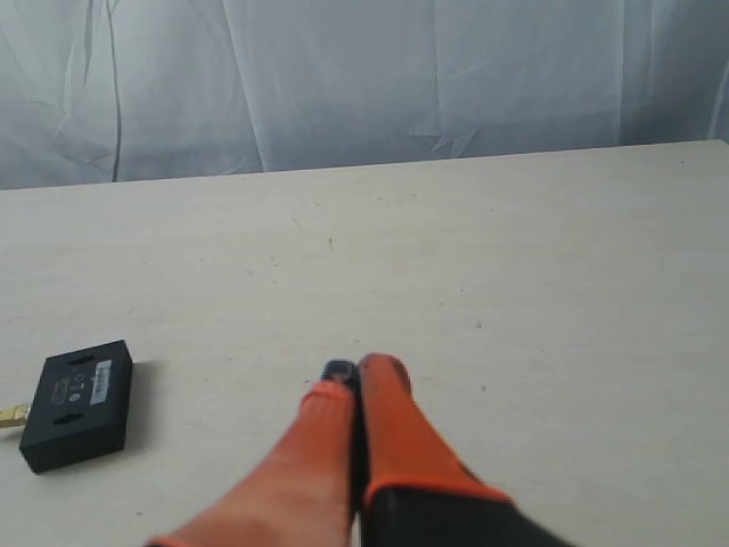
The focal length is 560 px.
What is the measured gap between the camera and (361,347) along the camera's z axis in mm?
402

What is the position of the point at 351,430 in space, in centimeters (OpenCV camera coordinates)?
(-0.2, 2.9, 9.0)

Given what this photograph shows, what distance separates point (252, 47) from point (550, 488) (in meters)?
0.591

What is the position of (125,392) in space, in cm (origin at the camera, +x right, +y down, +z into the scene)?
(-15.4, 9.3, 36.9)

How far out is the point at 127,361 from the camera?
15.15 inches

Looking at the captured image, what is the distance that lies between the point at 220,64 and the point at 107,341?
410 millimetres

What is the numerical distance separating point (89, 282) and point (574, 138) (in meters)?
0.583

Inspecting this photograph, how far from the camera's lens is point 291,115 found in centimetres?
73.6

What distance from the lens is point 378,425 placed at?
8.9 cm

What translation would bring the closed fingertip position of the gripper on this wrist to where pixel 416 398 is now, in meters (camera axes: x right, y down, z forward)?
(0.035, 0.063, 0.239)

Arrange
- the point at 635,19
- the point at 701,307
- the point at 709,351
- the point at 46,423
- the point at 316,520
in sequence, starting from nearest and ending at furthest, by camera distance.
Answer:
the point at 316,520
the point at 46,423
the point at 709,351
the point at 701,307
the point at 635,19

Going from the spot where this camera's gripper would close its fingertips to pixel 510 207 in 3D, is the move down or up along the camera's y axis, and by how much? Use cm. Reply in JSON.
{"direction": "up", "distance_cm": 7.3}

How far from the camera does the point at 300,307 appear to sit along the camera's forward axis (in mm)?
448

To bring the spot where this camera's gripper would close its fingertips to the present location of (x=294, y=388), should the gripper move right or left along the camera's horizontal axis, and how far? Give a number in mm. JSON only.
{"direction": "left", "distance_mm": 45}

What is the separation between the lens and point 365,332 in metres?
0.415

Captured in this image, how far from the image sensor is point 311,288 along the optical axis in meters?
0.470

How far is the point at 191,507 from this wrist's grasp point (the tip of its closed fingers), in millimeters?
233

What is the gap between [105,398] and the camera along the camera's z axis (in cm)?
34.8

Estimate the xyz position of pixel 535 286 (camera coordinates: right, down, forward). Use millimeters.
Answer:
(137, 29, 446)

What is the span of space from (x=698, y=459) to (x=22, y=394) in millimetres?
421

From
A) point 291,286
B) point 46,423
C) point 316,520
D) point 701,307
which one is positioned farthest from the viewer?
point 291,286

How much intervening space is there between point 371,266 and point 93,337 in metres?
0.229

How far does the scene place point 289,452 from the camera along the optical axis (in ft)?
0.261

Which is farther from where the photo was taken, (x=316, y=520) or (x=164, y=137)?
(x=164, y=137)

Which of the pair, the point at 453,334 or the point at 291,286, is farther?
the point at 291,286

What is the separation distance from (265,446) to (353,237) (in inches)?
9.66

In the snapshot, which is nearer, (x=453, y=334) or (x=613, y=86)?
(x=453, y=334)
